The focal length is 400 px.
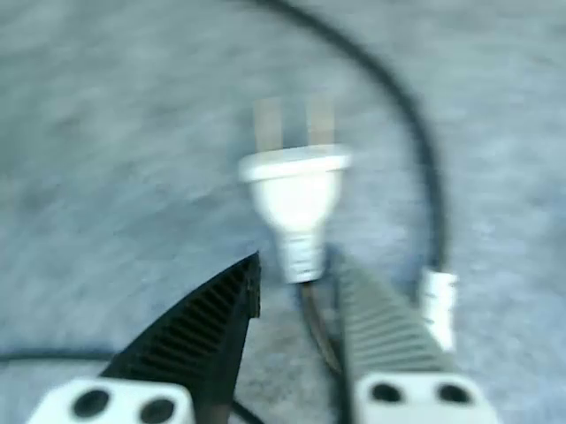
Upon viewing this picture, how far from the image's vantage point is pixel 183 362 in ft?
0.285

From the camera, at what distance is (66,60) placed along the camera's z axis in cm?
9.2

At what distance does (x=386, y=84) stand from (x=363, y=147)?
0.59 inches

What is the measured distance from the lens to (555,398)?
4.68 inches

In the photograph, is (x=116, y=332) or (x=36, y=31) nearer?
(x=36, y=31)

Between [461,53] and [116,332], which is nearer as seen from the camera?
[461,53]

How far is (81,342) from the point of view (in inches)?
4.64

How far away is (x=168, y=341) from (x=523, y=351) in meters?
0.097

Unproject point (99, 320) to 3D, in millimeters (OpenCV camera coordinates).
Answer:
(-53, 31, 115)

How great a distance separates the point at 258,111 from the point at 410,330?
0.202 ft

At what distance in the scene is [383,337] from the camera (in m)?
0.090

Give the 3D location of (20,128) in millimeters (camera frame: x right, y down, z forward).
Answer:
(-63, -20, 96)

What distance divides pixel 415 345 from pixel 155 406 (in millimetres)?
54

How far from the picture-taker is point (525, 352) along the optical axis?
4.44 inches

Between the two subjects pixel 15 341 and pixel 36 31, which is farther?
pixel 15 341

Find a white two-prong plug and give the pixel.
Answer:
(296, 190)

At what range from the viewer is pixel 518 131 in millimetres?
91

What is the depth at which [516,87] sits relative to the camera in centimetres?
8.7
